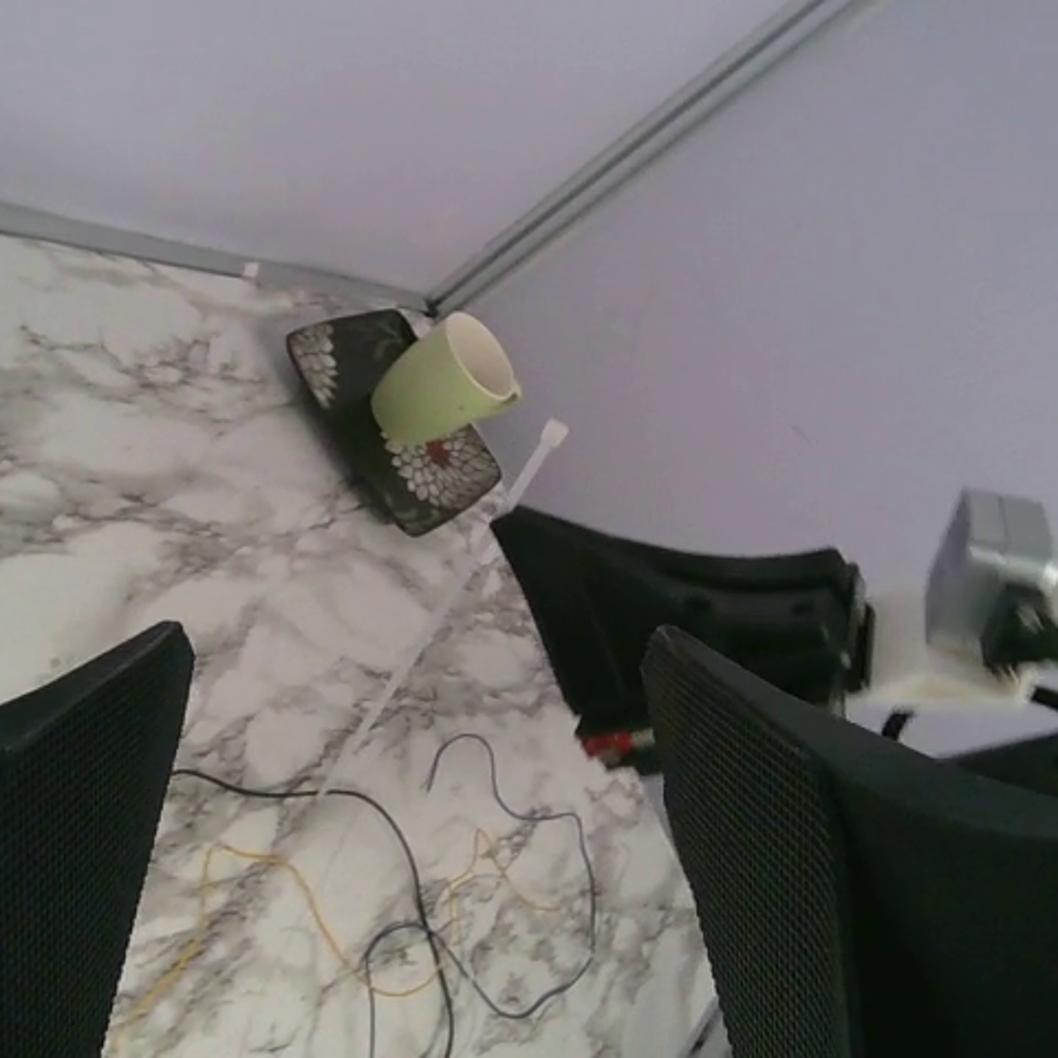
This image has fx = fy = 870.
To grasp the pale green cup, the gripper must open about 3.0 inches.
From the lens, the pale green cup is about 26.8 inches away.
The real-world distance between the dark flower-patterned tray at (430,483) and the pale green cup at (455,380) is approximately 4.4 inches.
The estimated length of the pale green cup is 4.8 inches.
